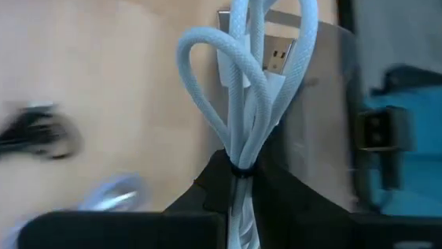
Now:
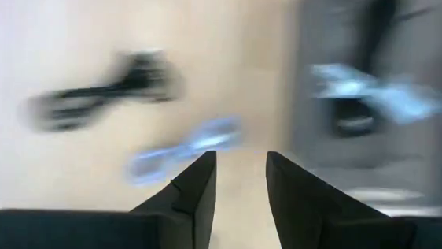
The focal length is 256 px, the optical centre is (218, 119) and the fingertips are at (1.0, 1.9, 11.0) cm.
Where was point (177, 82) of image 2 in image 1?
[74, 139]
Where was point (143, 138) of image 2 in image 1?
[25, 202]
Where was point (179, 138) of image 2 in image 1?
[72, 203]
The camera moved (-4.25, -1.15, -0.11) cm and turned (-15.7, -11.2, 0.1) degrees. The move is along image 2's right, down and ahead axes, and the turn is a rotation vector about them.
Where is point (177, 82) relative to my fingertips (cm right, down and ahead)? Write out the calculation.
In image 1: (74, 139)
Lens distortion: small
With the camera's turn undone = (74, 139) rotated by (15.7, 11.2, -0.1) degrees = (133, 69)
Shift in x = 133 - 177 = -44 px
Pixels from centre = 133 - 218 = -85 px
Depth = (focal length * move right - pixels from centre * move ahead) / shift = (256 * (-4.25) - (-85) * (-0.11)) / (-44) = (-1088 - 9.35) / (-44) = -1097.35 / (-44) = 24.9 cm
Right of the camera = (x - centre x) * depth / focal length = (177 - 218) * 24.9 / 256 = -4.0 cm
Down from the camera = (y - centre y) * depth / focal length = (82 - 119) * 24.9 / 256 = -3.6 cm
From the fingertips = (right, down, depth) - fingertips = (-4.0, -3.6, 24.9) - (1.0, 1.9, 11.0) = (-5.0, -5.5, 13.9) cm
Is that point where the fingertips would close? no
